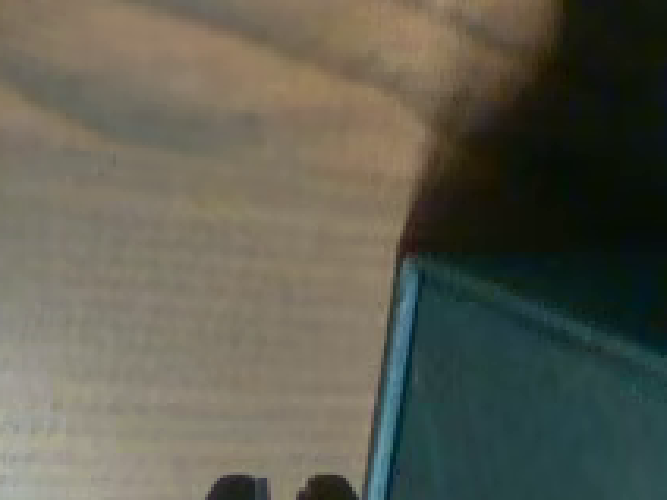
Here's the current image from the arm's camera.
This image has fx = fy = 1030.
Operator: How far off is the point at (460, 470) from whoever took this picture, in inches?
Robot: Approximately 7.0 inches.
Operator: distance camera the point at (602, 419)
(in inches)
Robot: Approximately 6.0 inches.
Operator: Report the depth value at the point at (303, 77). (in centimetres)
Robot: About 16.6 centimetres from the camera.
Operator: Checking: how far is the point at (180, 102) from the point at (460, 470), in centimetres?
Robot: Around 7.8 centimetres.
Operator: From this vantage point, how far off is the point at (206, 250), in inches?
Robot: The depth is 6.5 inches.
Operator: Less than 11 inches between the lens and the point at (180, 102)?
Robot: yes
